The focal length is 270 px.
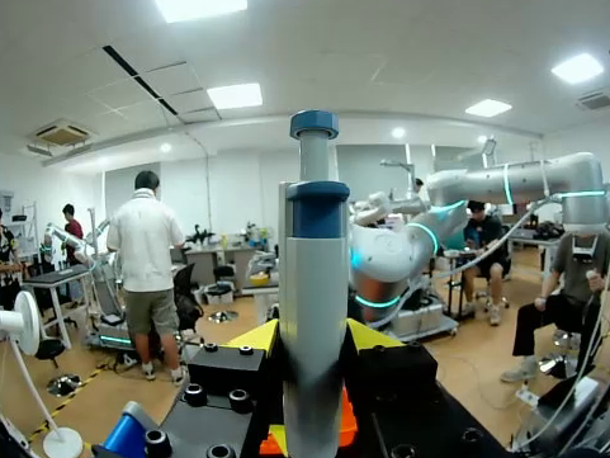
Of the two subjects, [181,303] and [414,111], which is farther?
[414,111]

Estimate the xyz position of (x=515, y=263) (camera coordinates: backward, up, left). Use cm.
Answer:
(-387.1, -67.5, -391.0)

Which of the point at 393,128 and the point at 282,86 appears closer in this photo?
the point at 282,86

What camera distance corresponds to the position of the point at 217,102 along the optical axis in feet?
9.339

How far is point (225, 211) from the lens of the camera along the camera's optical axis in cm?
511.5

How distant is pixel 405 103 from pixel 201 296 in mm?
4009

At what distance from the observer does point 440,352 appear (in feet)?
6.125

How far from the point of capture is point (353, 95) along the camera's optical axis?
3149 millimetres

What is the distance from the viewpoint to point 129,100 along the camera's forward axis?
7.613 feet

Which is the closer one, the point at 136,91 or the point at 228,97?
the point at 136,91

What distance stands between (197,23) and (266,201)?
12.691 feet

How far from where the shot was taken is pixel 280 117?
3626mm

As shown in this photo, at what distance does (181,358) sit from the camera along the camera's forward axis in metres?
1.993

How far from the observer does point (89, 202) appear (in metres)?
4.556

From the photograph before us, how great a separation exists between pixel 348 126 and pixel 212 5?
10.571 ft

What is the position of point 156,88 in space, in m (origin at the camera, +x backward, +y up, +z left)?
(-2.224, 1.457, 1.564)

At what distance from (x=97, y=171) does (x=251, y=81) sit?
466.8cm
